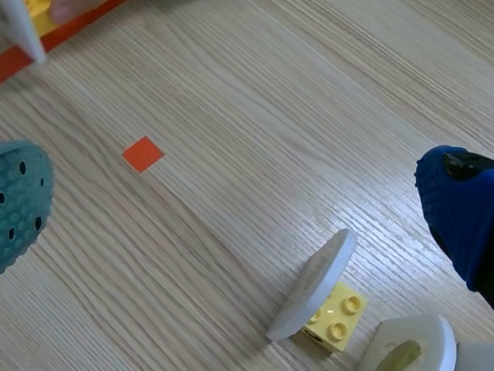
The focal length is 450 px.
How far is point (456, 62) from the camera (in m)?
0.357
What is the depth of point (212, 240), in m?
0.272
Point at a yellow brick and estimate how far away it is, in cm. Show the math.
Location: (331, 325)
Opposite edges: (319, 344), (355, 292)
Span in the image = √((355 − 319)² + (344 − 292)²) = 63 px
True span ≈ 3.4 cm
Depth = focal length × true span ÷ span in the image = 450 × 3.4 ÷ 63 = 24.3 cm
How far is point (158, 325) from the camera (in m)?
0.248
